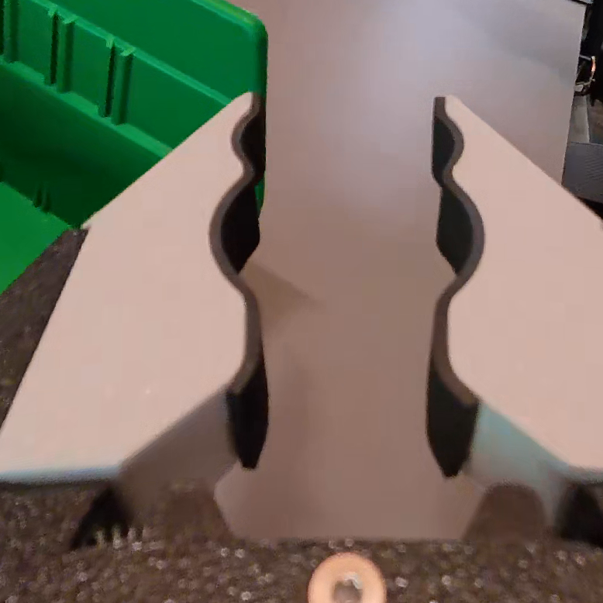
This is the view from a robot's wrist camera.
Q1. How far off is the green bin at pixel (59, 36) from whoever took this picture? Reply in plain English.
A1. The green bin at pixel (59, 36) sits 189 millimetres from the camera.

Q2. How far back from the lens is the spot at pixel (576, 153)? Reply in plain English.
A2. The z-distance from the camera to the spot at pixel (576, 153) is 443 millimetres.

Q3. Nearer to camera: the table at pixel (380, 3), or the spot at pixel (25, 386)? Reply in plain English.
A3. Depth-wise, of the table at pixel (380, 3) and the spot at pixel (25, 386), the nearer is the spot at pixel (25, 386).

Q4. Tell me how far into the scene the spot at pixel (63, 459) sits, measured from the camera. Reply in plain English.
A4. The distance from the camera to the spot at pixel (63, 459) is 71 millimetres.

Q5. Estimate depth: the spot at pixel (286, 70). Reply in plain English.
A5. The spot at pixel (286, 70) sits 352 millimetres from the camera.

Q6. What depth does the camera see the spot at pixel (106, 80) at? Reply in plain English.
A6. Relative to the camera, the spot at pixel (106, 80) sits at a depth of 188 millimetres.

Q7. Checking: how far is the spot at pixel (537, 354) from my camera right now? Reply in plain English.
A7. Looking through the camera, the spot at pixel (537, 354) is about 76 millimetres away.

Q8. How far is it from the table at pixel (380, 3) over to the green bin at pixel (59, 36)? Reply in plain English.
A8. The distance from the table at pixel (380, 3) to the green bin at pixel (59, 36) is 347 millimetres.

